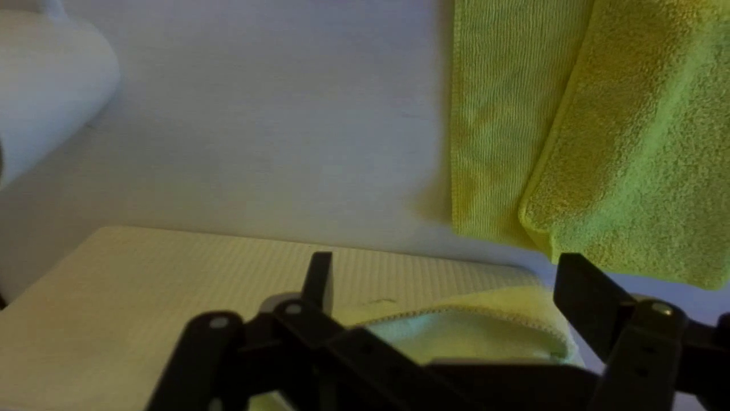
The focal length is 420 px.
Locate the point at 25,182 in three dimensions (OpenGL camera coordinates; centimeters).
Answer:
(-26.5, 2.0, -32.7)

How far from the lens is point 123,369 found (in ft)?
0.722

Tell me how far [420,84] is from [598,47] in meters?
0.098

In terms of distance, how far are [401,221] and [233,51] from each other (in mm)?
162

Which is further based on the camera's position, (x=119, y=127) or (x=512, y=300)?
(x=119, y=127)

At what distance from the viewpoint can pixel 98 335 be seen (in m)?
0.238

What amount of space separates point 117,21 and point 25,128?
97 millimetres

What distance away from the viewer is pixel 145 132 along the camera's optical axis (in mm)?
293

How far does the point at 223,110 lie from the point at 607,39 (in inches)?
9.15

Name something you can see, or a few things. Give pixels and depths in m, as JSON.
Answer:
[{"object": "hanging cloth", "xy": [473, 325], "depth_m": 0.202}]

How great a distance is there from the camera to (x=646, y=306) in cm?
11.6

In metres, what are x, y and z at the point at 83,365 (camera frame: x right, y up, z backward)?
(-0.149, -0.083, -0.221)

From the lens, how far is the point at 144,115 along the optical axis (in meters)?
0.286

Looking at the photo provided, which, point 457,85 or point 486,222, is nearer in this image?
point 457,85

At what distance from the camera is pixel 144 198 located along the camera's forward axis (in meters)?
0.324

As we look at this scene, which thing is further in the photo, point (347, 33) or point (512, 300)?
point (347, 33)

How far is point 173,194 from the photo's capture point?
1.051ft

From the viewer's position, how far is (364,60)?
0.826 ft
